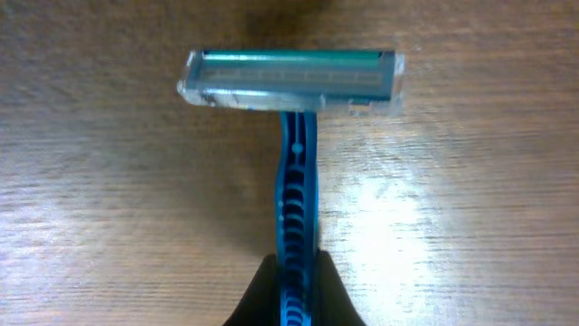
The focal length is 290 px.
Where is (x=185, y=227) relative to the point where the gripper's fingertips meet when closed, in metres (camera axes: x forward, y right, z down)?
(0.001, -0.033, -0.013)

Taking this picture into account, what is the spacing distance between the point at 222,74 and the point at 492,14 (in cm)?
6.5

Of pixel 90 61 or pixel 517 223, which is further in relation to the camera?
pixel 517 223

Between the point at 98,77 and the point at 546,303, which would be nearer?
the point at 98,77

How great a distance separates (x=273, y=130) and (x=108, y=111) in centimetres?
4.5

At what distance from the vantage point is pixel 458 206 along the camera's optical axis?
9.3 centimetres

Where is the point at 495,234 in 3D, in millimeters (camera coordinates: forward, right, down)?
(98, 71, 24)

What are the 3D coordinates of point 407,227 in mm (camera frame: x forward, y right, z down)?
(97, 40, 22)

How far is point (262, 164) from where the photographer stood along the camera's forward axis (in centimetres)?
8.6

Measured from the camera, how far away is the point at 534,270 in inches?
4.17

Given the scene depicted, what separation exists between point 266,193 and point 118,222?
50 mm

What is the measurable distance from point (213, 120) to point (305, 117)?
0.083 feet

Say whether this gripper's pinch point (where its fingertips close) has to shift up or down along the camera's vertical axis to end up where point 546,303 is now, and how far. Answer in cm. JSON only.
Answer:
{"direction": "down", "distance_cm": 2.0}

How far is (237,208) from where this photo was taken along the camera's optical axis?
93 millimetres

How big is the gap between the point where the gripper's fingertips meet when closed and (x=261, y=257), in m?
0.011

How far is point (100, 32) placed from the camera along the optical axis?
70 millimetres

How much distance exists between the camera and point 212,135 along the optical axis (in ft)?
0.268

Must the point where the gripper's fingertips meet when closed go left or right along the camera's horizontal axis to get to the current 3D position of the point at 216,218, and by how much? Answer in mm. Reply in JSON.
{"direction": "left", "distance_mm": 22}

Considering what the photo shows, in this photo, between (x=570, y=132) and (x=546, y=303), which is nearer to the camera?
(x=570, y=132)

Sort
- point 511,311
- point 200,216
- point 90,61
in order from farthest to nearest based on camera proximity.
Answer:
point 511,311 → point 200,216 → point 90,61

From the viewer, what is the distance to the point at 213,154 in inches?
3.32

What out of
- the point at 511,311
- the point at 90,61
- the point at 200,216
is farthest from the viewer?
the point at 511,311

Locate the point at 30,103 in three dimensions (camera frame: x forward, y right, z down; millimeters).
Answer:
(77, -68, -16)

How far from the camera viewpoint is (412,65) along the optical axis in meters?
0.074

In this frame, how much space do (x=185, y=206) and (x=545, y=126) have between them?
108 mm

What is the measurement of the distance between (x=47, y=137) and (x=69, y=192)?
0.72 inches

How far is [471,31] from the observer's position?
0.071 metres
